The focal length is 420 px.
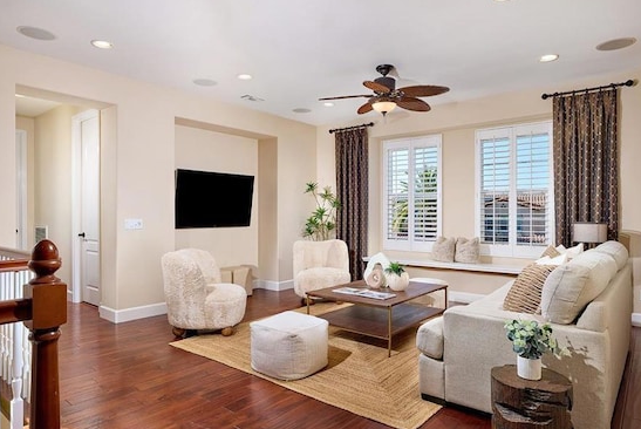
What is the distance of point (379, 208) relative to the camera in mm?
7156

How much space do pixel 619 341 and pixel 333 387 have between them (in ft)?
6.51

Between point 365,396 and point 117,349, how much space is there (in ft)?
8.04

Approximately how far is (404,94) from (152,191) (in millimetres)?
3251

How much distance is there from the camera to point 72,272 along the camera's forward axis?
599 cm

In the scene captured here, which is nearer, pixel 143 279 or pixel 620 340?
pixel 620 340

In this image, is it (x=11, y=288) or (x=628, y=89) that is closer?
(x=11, y=288)

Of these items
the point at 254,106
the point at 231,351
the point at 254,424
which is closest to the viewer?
the point at 254,424

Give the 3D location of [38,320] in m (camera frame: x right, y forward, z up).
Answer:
(-0.87, 1.27, -0.33)

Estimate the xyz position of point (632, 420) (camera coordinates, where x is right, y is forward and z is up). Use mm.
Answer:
(1924, 2583, -1271)

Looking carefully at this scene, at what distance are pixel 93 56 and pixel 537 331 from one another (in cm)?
465

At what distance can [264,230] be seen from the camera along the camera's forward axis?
7.13 m

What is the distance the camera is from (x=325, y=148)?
24.9 ft

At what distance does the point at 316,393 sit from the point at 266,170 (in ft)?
15.3

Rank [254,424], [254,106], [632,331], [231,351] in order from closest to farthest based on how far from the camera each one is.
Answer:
[254,424]
[231,351]
[632,331]
[254,106]

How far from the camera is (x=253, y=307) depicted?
18.8 ft

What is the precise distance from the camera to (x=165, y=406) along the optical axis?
9.14 feet

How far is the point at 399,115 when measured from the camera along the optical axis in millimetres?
6598

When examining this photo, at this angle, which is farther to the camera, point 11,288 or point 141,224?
point 141,224

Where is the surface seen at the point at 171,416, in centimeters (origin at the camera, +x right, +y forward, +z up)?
(-95, 265, -130)

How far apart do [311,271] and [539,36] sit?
12.4 ft

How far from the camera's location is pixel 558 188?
5168 millimetres

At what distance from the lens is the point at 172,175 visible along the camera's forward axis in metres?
5.44
